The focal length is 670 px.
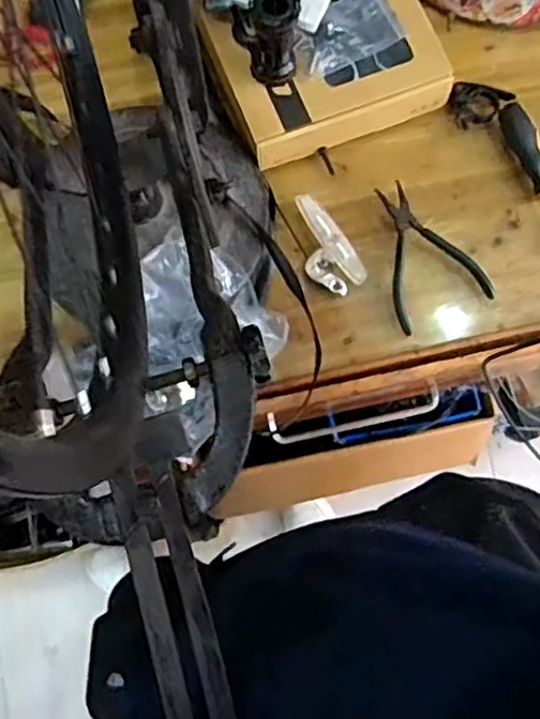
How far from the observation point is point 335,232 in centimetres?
68.9

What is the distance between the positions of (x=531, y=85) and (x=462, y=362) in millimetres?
336

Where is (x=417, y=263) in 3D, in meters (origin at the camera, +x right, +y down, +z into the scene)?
(0.156, -0.102, 0.693)

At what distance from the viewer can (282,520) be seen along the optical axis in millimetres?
1377

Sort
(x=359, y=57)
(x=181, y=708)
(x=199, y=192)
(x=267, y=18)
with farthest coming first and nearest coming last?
(x=359, y=57), (x=267, y=18), (x=199, y=192), (x=181, y=708)

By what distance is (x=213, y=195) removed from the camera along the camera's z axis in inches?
16.96

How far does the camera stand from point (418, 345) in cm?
69.1

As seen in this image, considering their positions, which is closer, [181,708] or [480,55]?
[181,708]

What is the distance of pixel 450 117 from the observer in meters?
0.717

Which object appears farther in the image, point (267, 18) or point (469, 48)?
point (469, 48)

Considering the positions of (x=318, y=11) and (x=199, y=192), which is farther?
(x=318, y=11)

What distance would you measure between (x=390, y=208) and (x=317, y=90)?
0.475 ft

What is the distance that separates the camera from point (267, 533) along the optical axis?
138.8 centimetres

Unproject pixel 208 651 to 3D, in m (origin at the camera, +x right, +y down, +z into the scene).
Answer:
(-0.025, 0.126, 0.299)

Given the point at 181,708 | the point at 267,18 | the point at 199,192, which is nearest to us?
the point at 181,708

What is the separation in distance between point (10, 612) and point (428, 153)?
123.3 centimetres

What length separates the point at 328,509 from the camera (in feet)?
4.625

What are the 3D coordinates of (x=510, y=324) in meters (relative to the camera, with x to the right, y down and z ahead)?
(0.256, -0.039, 0.699)

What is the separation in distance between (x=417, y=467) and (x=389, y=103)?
57.5 cm

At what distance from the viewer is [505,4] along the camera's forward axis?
2.336 ft

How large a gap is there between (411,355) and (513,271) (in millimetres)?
142

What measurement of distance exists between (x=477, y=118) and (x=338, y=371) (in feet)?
1.050

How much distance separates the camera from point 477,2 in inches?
28.28
